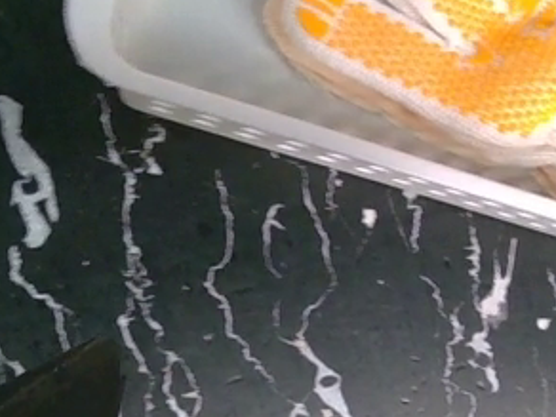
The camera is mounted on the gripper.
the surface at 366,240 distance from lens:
29 cm.
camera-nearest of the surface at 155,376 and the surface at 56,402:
The surface at 56,402.
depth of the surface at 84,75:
27 cm.
